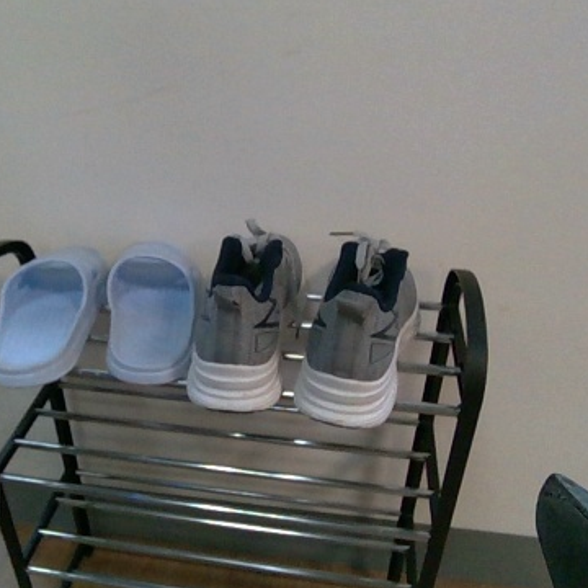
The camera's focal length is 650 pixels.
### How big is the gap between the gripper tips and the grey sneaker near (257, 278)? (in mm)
442

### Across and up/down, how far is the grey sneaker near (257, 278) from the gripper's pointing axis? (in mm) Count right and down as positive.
(24, 152)

